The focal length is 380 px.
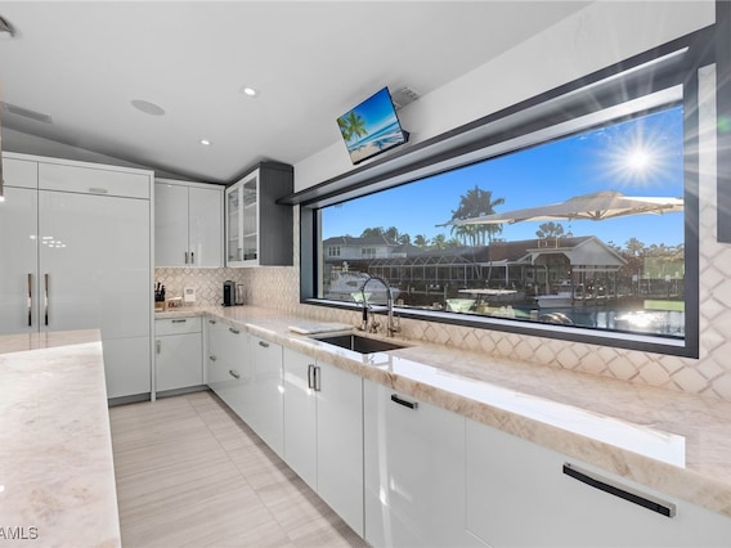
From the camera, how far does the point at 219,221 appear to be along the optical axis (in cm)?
446

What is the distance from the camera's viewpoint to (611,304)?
1621 mm

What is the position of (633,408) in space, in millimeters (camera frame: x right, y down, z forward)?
(800, 402, 1136)

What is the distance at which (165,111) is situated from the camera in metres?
3.00

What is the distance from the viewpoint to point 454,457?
51.3 inches

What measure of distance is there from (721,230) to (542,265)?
0.96 metres

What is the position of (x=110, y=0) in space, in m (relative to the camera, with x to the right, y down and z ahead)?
(-1.30, -1.39, 1.90)

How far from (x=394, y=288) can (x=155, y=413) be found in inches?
103

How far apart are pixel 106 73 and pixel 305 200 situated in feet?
5.52

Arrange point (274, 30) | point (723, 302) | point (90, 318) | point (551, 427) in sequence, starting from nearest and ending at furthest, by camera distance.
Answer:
1. point (551, 427)
2. point (723, 302)
3. point (274, 30)
4. point (90, 318)

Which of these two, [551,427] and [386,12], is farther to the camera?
[386,12]

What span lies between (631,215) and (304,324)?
2.14 meters

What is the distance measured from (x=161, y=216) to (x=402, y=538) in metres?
3.90

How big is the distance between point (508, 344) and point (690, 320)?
695 mm

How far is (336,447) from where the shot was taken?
6.30ft

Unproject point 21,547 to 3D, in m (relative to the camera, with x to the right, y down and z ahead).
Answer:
(-0.49, 0.39, 0.53)

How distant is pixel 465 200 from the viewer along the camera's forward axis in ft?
7.62

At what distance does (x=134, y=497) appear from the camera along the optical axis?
2238 millimetres

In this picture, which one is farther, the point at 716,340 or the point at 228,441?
the point at 228,441

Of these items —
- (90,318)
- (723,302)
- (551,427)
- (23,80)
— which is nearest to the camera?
(551,427)

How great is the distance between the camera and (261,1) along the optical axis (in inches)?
68.5

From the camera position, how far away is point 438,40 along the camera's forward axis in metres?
1.77
